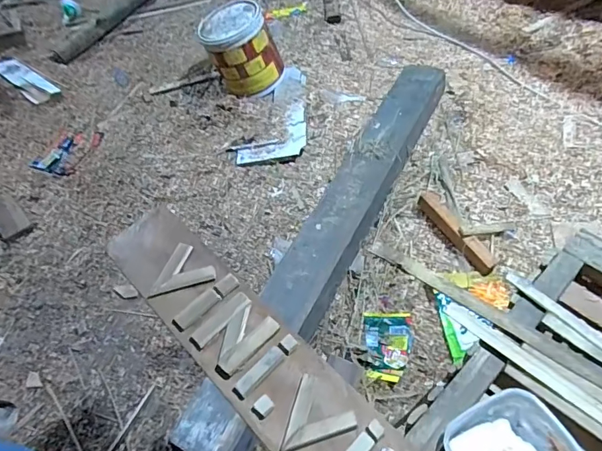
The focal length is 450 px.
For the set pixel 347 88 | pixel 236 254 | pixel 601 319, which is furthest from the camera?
pixel 347 88

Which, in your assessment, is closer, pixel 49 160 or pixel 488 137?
pixel 488 137

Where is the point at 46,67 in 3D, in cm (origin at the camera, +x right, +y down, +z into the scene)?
(-80.6, -50.4, 149.2)

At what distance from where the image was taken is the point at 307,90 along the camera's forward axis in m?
1.27

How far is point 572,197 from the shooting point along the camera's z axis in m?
0.97

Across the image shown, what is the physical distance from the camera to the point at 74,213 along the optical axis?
3.667 ft

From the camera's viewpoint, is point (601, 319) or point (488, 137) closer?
point (601, 319)

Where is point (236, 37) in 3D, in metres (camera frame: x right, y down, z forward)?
(-0.165, -0.485, 1.184)

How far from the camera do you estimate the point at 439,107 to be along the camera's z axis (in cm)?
118.7

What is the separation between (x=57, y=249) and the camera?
1057 mm

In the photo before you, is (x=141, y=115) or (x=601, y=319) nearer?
(x=601, y=319)

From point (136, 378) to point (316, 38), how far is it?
1.15 m

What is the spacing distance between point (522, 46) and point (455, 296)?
1.08 metres

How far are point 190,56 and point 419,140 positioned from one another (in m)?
0.85

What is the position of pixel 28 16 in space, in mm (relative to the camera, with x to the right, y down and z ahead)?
(-1061, -813, 1839)

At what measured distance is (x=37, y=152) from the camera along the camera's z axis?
1.26 m

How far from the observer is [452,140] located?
3.664ft

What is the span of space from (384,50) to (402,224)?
74.2cm

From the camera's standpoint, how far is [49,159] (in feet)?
4.08

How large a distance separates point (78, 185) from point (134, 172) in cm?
14.3

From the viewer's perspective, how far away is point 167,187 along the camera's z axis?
114.4 cm

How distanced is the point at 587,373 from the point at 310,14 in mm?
1473

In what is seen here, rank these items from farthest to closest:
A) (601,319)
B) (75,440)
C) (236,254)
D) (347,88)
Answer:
(347,88)
(236,254)
(75,440)
(601,319)
